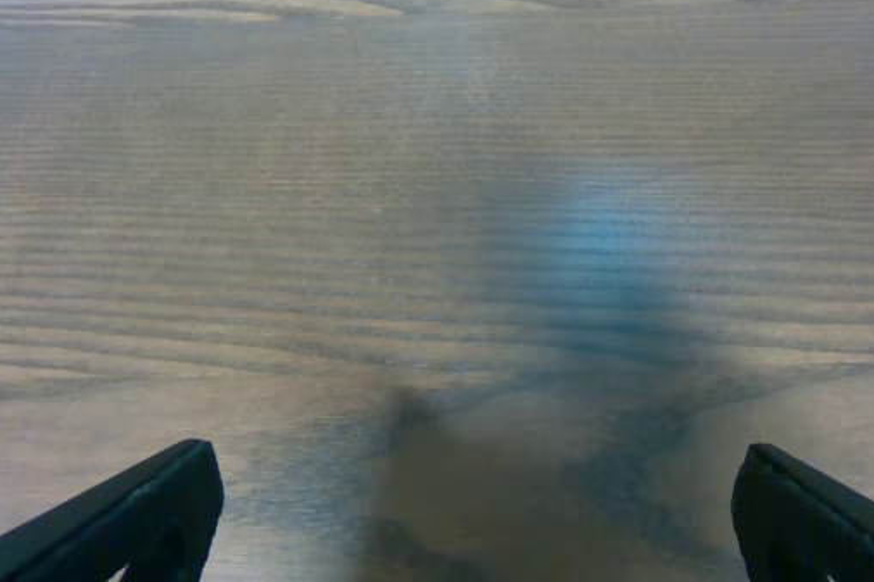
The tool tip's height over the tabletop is 7.8cm.
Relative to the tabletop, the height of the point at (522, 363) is 0.0cm.
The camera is 17.8cm above the tabletop.
